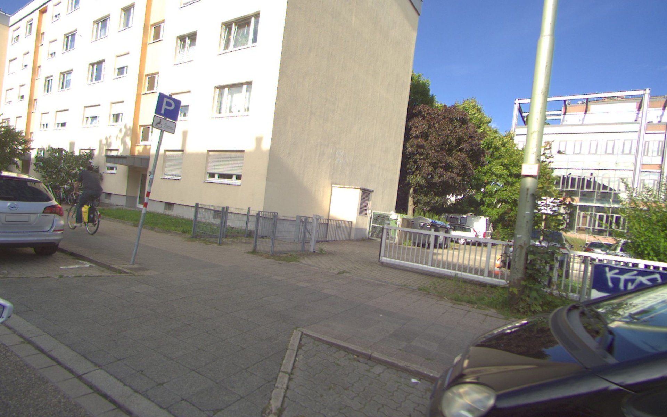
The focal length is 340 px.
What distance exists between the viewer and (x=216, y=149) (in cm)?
1498

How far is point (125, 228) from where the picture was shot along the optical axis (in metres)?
11.8

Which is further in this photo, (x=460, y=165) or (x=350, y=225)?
(x=460, y=165)

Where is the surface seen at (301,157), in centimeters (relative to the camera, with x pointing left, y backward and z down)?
(143, -1473, -249)

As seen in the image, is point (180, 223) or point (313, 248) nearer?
point (313, 248)

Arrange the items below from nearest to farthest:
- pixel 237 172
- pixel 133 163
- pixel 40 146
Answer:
pixel 237 172 < pixel 133 163 < pixel 40 146

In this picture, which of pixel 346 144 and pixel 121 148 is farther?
pixel 121 148

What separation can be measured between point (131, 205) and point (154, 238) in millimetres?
11422

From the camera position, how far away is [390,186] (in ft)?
73.4

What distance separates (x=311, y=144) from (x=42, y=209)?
34.9 feet

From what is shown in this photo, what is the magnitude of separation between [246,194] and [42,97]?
83.0 feet

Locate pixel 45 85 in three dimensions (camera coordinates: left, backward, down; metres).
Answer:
(23.10, -27.32, -10.16)

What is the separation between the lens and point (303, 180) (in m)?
15.0

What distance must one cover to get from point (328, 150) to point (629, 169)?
117ft

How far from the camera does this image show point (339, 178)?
57.0ft

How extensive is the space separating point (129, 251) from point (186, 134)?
32.9 ft

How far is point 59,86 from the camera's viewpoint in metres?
25.7

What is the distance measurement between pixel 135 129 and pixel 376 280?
17910 mm

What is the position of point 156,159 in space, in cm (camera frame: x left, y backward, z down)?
(919, -1766, -290)

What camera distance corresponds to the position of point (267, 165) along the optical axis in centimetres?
1322

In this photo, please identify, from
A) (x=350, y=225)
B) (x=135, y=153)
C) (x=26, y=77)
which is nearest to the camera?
(x=350, y=225)

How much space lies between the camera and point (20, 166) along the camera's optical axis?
2951cm

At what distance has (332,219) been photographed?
16830 mm
